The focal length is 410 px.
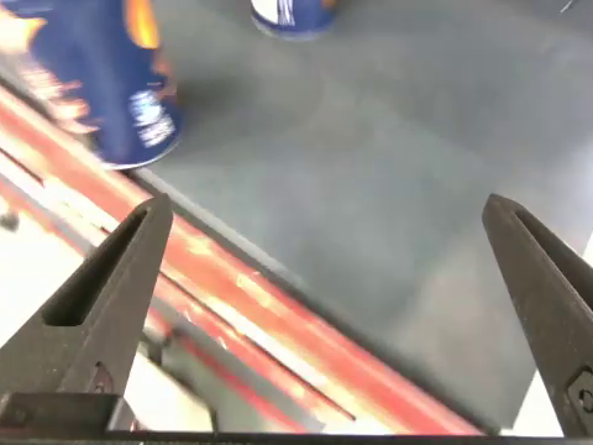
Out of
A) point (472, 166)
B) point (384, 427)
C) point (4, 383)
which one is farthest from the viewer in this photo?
point (472, 166)

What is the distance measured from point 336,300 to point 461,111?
152 millimetres

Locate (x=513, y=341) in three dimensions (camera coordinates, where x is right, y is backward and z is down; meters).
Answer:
(0.104, -0.194, 0.057)

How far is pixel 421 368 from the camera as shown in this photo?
0.19 m

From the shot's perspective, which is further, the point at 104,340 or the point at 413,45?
the point at 413,45

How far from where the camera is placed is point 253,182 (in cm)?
23.1

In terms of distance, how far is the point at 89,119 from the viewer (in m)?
0.20

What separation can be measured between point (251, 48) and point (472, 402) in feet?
0.83

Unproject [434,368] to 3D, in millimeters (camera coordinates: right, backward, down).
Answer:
(64, -187, 68)

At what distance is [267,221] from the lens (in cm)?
21.9

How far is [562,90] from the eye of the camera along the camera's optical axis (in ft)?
0.89

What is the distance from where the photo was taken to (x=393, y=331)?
0.636 ft

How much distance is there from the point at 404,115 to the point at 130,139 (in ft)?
0.54

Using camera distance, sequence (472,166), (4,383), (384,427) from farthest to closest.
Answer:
(472,166)
(384,427)
(4,383)

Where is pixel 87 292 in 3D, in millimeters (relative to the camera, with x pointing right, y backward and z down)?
(-43, -83, 14)

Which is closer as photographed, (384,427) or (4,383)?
(4,383)

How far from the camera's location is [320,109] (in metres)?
0.26

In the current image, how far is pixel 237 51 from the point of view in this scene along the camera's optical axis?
0.28 meters

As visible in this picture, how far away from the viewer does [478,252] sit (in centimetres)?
21.4

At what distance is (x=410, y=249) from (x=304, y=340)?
73 mm

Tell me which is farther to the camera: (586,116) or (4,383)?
(586,116)

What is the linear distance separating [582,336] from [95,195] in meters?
0.23

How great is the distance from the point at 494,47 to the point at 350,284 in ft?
0.70
